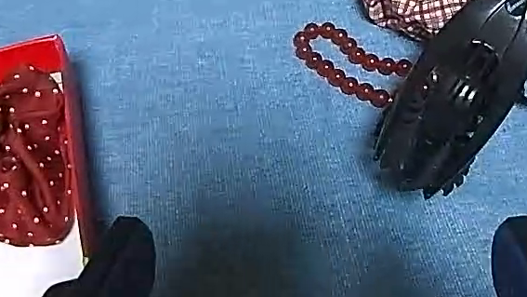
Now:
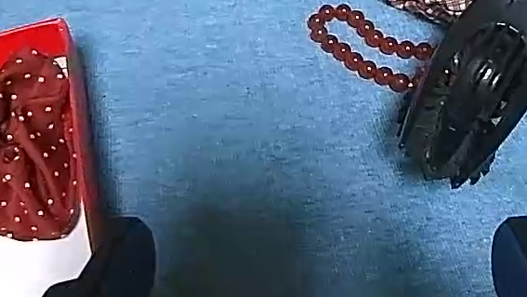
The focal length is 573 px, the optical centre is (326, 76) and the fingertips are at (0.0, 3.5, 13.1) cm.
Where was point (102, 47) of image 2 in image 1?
[96, 62]
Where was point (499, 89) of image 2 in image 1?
[475, 104]
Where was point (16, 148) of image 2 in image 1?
[13, 158]
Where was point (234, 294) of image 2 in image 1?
out of view
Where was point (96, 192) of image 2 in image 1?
[88, 201]
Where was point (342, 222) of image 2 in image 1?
[322, 231]
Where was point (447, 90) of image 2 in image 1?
[424, 105]
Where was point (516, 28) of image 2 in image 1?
[491, 45]
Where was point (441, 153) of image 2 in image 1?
[417, 165]
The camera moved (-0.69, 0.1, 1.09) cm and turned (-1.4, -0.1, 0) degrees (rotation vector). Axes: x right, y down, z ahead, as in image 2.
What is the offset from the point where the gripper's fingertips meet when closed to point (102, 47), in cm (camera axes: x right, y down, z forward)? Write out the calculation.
Match in image 1: (96, 62)
Lens distortion: too large to triangulate
Depth: about 26.5 cm
Right of the camera: about -10.9 cm
Down from the camera: about -1.5 cm
Offset = (right, down, depth) - fingertips = (-10.9, -1.5, 26.5) - (0.0, 3.5, 13.1) = (-10.9, -5.0, 13.4) cm
Between the fingers? no
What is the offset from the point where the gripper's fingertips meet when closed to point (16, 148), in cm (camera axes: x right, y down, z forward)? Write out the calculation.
Match in image 1: (13, 158)
Lens distortion: too large to triangulate
Depth: about 18.3 cm
Right of the camera: about -11.1 cm
Down from the camera: about 2.6 cm
Offset = (right, down, depth) - fingertips = (-11.1, 2.6, 18.3) - (0.0, 3.5, 13.1) = (-11.1, -0.9, 5.2) cm
Between the fingers? no
